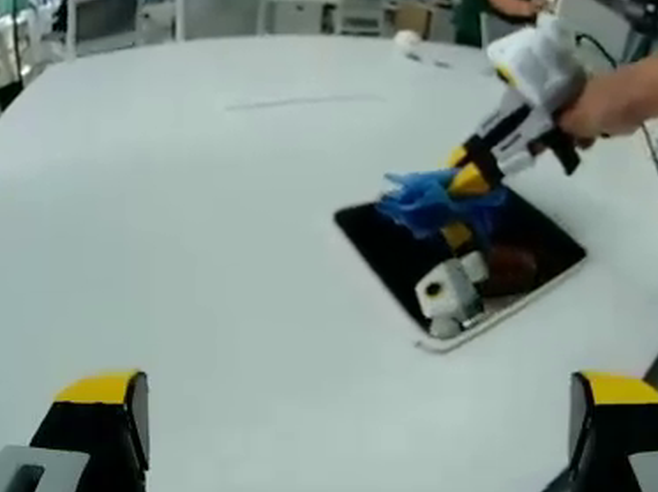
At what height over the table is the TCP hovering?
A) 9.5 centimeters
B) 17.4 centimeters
A) 9.5 centimeters
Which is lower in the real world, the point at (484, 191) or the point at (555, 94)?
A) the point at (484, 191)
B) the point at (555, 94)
A) the point at (484, 191)
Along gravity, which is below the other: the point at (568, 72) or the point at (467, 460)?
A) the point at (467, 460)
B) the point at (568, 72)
A) the point at (467, 460)
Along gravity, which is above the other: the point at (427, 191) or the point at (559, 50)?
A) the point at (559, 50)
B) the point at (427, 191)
A) the point at (559, 50)
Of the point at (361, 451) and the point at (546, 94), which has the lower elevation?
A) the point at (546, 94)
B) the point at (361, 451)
B) the point at (361, 451)
